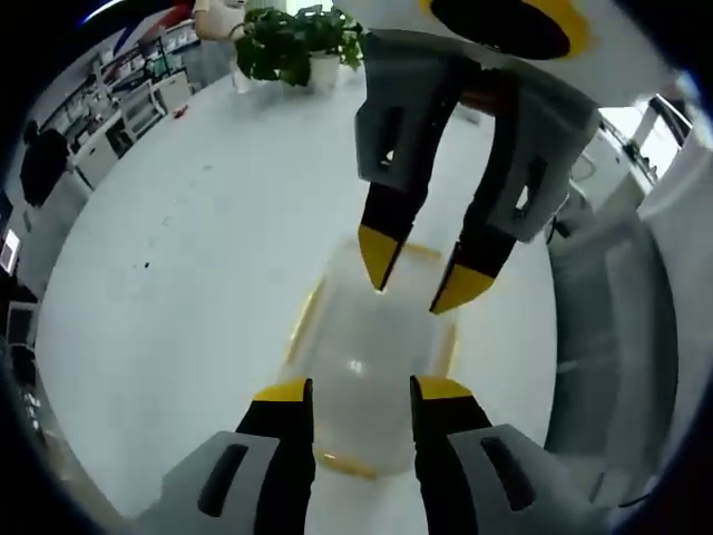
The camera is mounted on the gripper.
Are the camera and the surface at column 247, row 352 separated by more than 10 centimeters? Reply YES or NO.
YES.
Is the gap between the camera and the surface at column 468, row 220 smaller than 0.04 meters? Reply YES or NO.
NO.
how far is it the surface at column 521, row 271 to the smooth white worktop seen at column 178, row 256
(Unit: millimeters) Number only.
477
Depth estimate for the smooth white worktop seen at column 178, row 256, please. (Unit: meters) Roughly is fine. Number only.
0.26
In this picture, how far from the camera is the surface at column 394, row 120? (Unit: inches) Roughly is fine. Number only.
3
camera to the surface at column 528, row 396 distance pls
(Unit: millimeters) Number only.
196
